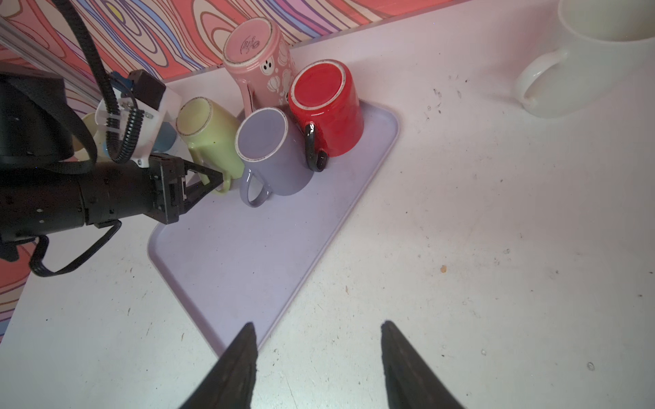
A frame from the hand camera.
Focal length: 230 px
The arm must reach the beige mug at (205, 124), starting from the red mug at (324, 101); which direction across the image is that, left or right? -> left
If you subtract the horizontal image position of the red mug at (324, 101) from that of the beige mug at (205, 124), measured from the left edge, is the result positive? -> no
